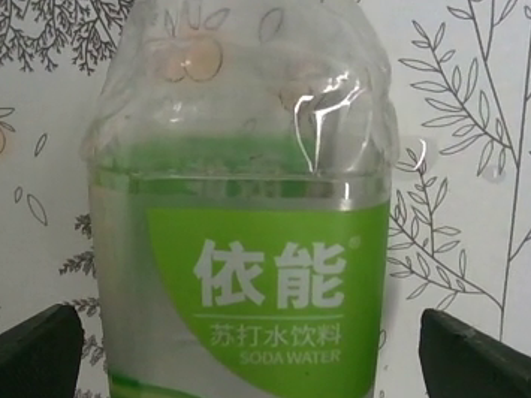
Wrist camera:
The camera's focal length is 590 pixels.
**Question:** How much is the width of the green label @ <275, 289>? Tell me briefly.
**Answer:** 0.039 m, roughly.

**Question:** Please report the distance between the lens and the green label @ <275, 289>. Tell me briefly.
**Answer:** The camera is 0.102 m from the green label @ <275, 289>.

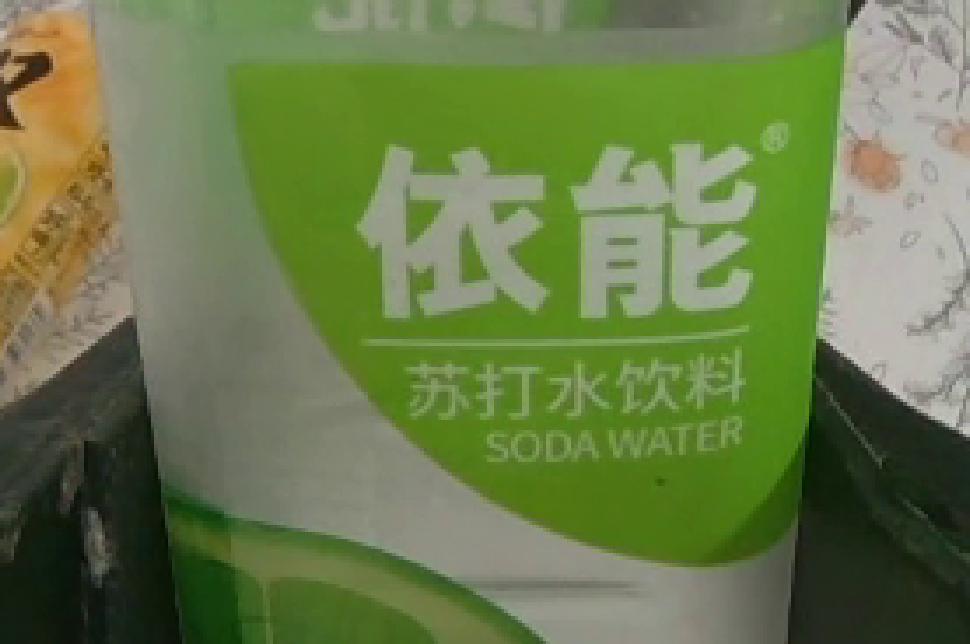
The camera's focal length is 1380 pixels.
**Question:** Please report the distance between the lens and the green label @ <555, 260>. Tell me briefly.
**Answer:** The camera is 0.089 m from the green label @ <555, 260>.

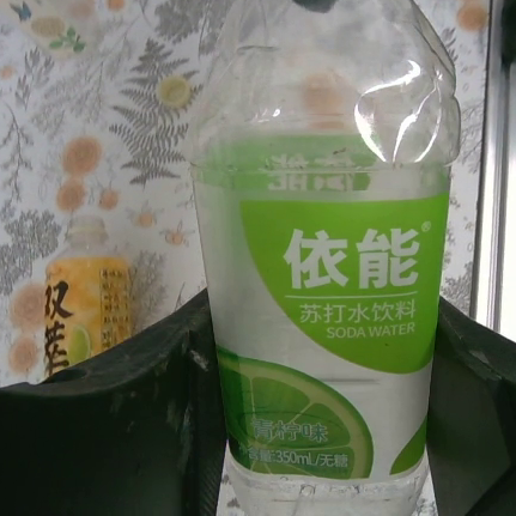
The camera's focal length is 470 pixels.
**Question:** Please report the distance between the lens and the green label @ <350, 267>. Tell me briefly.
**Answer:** The camera is 0.089 m from the green label @ <350, 267>.

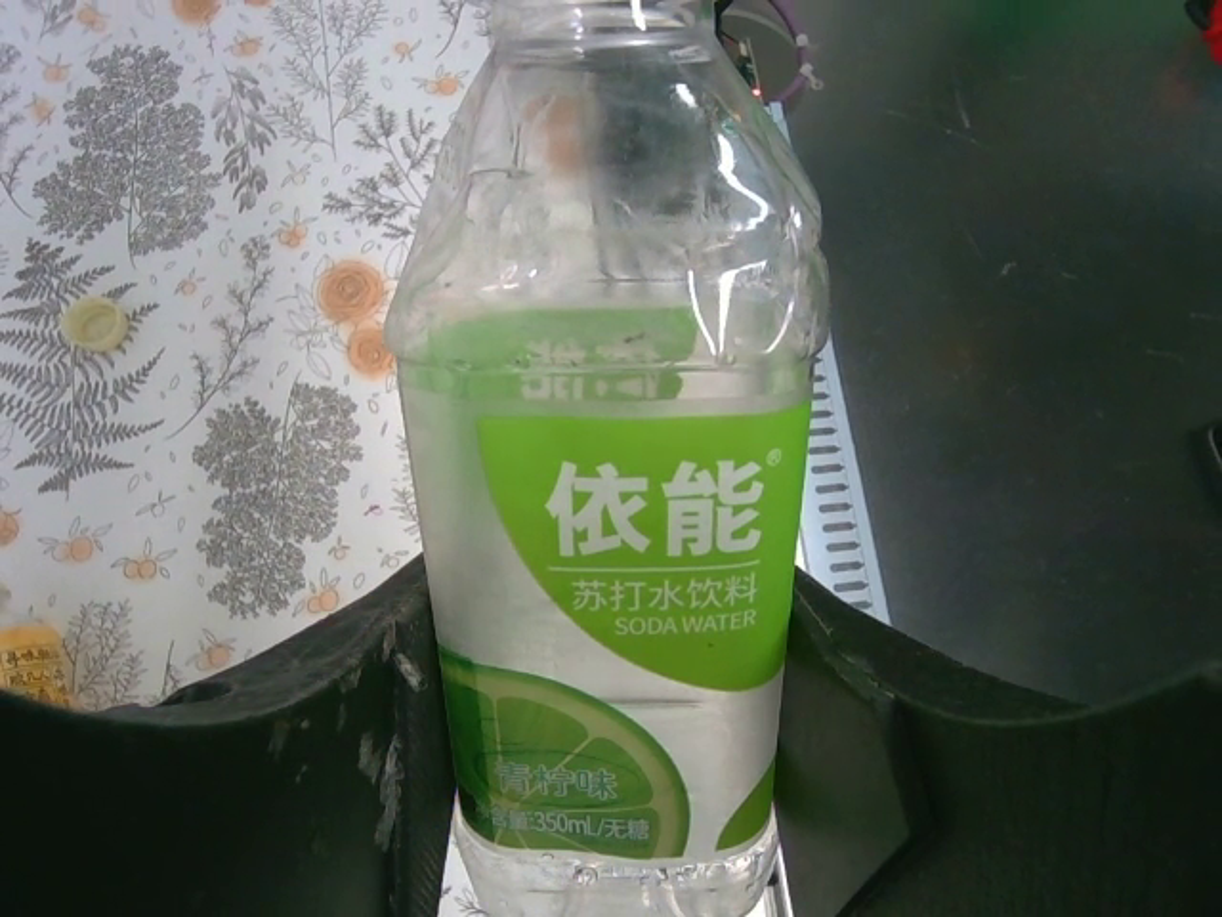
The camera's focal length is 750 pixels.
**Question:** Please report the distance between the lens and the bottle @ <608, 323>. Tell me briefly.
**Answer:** The camera is 0.082 m from the bottle @ <608, 323>.

